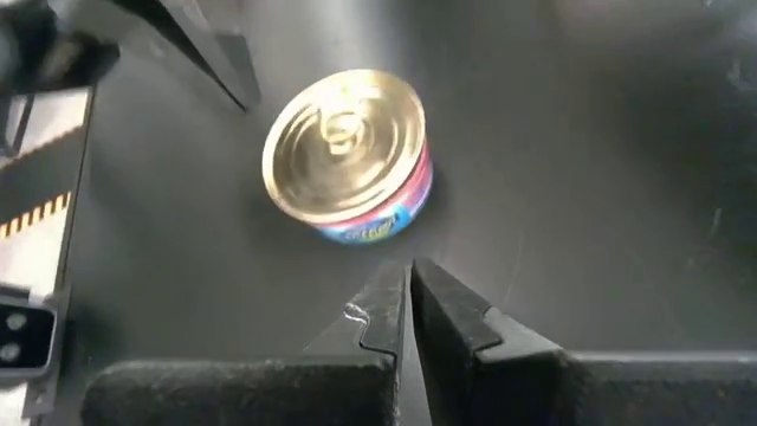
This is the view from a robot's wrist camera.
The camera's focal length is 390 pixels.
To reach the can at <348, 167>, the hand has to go left.
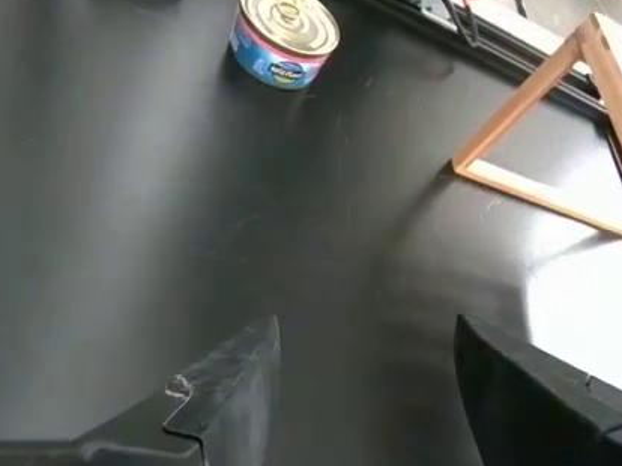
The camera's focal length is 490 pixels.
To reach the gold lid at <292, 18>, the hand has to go left.
